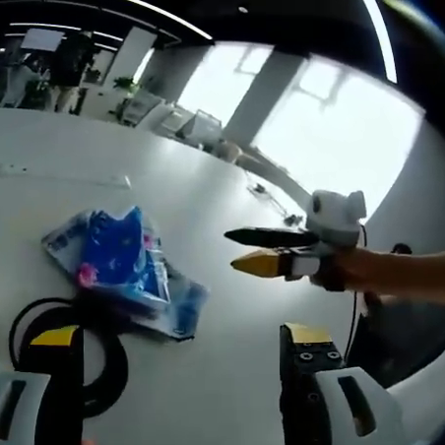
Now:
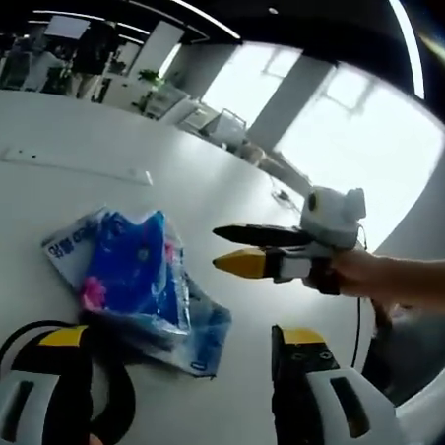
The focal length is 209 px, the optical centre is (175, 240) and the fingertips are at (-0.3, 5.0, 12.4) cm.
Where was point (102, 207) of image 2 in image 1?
[89, 207]
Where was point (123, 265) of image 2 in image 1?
[110, 252]
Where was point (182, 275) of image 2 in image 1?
[161, 259]
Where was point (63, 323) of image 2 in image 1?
[63, 300]
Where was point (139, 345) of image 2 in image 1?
[127, 313]
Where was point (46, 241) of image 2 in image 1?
[45, 238]
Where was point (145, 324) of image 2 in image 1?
[131, 297]
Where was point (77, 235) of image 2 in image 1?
[70, 232]
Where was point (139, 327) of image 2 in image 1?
[126, 297]
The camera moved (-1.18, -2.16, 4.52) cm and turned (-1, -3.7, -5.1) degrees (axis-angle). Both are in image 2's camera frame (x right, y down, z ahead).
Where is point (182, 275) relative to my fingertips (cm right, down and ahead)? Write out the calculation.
Same point in image 1: (161, 259)
Lens distortion: small
Corrected for the turn = (161, 259) rotated by (1, 3.7, 5.1) degrees = (173, 255)
Disparity in y = 255 - 275 = -20 px
Pixels from centre = 255 - 240 = 15 px
Depth = (focal length · move down - pixels from centre · move ahead) / disparity = (209 · (-2.16) - 15 · 4.52) / (-20) = (-451.44 - 67.8) / (-20) = -519.24 / (-20) = 26.0 cm
Right of the camera = (x - centre x) · depth / focal length = (182 - 175) · 26.0 / 209 = 0.9 cm
Down from the camera = (y - centre y) · depth / focal length = (275 - 240) · 26.0 / 209 = 4.4 cm
Offset = (right, down, depth) - fingertips = (0.9, 4.4, 26.0) - (-0.3, 5.0, 12.4) = (1.2, -0.6, 13.6) cm
Between the fingers? no
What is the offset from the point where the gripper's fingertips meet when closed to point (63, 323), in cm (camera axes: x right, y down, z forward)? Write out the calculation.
Same point in image 1: (63, 300)
Lens distortion: too large to triangulate
Estimated depth ≈ 14.8 cm
Right of the camera ≈ -9.5 cm
Down from the camera ≈ 7.0 cm
Offset = (right, down, depth) - fingertips = (-9.5, 7.0, 14.8) - (-0.3, 5.0, 12.4) = (-9.2, 2.0, 2.4) cm
Between the fingers? no
